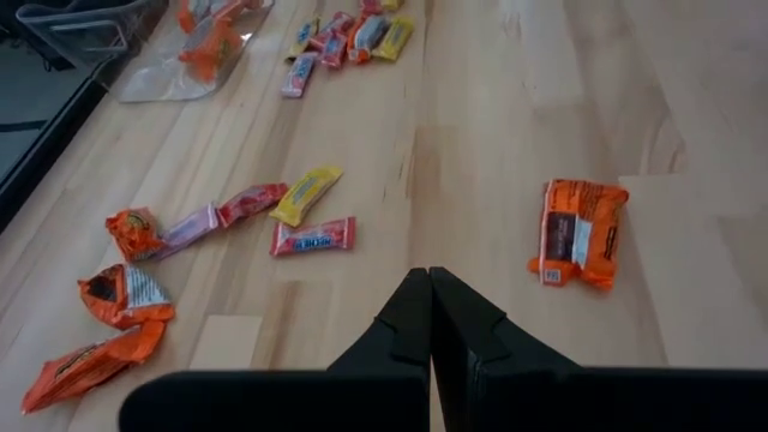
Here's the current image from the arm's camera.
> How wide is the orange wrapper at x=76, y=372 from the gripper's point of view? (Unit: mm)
around 26 mm
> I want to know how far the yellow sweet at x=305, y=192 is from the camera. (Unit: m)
around 0.293 m
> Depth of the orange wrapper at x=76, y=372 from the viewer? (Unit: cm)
around 23.8 cm
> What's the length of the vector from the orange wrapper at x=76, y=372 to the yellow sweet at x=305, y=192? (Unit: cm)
around 18.3 cm
